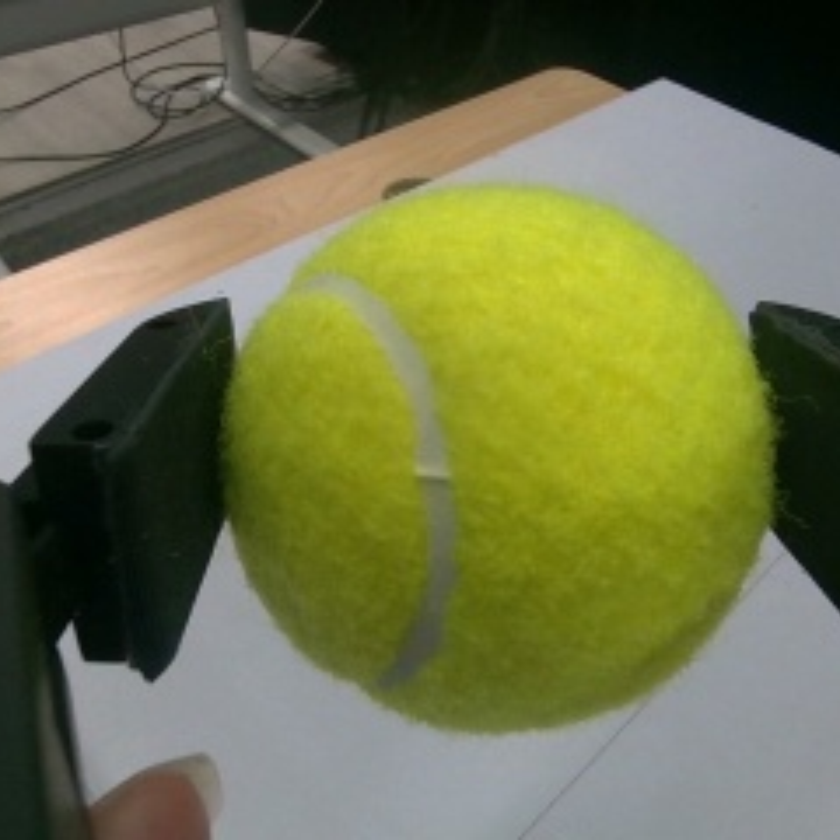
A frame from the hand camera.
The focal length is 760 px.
Can you see the ball? True or false?
True.

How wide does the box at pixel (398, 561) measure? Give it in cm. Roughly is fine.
This photo doesn't show any box.

